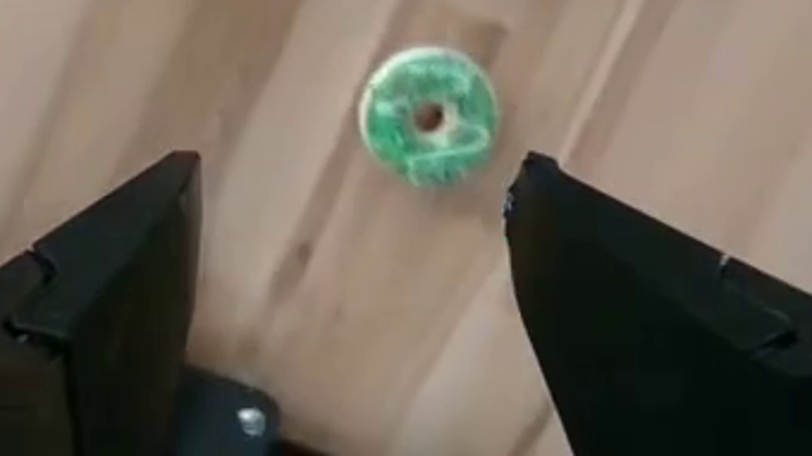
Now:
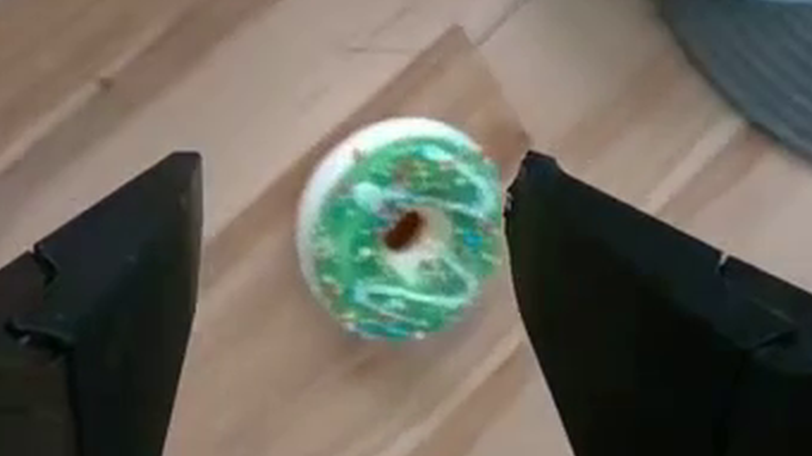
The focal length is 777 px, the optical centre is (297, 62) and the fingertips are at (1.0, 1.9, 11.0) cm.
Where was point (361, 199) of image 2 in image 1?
[382, 112]
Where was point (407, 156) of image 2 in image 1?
[400, 77]
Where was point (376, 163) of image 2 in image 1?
[383, 89]
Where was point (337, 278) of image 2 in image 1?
[392, 160]
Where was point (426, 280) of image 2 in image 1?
[452, 140]
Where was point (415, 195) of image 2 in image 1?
[413, 97]
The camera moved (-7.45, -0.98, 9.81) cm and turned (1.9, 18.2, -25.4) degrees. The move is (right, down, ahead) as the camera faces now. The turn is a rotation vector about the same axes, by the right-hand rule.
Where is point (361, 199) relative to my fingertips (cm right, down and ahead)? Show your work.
In image 1: (382, 112)
Lens distortion: small
With the camera's turn undone = (382, 112) rotated by (-1.9, -18.2, 25.4) degrees = (104, 116)
Parallax in x = 104 - 361 = -257 px
Pixels from centre = 104 - 297 = -193 px
Depth = (focal length · move right - pixels from centre · move ahead) / parallax = (777 · (-7.45) - (-193) · 9.81) / (-257) = (-5788.65 - (-1893.33)) / (-257) = -3895.32 / (-257) = 15.2 cm
Right of the camera = (x - centre x) · depth / focal length = (361 - 297) · 15.2 / 777 = 1.3 cm
Down from the camera = (y - centre y) · depth / focal length = (199 - 62) · 15.2 / 777 = 2.7 cm
Offset = (right, down, depth) - fingertips = (1.3, 2.7, 15.2) - (1.0, 1.9, 11.0) = (0.3, 0.8, 4.2) cm
Would the fingertips close on that exact spot? no
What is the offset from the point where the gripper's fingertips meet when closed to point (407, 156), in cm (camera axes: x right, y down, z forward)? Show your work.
In image 1: (400, 77)
Lens distortion: small
With the camera's turn undone = (400, 77) rotated by (-1.9, -18.2, 25.4) degrees = (137, 91)
Parallax in x = 137 - 407 = -270 px
Pixels from centre = 137 - 297 = -160 px
Depth = (focal length · move right - pixels from centre · move ahead) / parallax = (777 · (-7.45) - (-160) · 9.81) / (-270) = (-5788.65 - (-1569.6)) / (-270) = -4219.05 / (-270) = 15.6 cm
Right of the camera = (x - centre x) · depth / focal length = (407 - 297) · 15.6 / 777 = 2.2 cm
Down from the camera = (y - centre y) · depth / focal length = (156 - 62) · 15.6 / 777 = 1.9 cm
Offset = (right, down, depth) - fingertips = (2.2, 1.9, 15.6) - (1.0, 1.9, 11.0) = (1.2, 0.0, 4.6) cm
Would the fingertips close on that exact spot? no
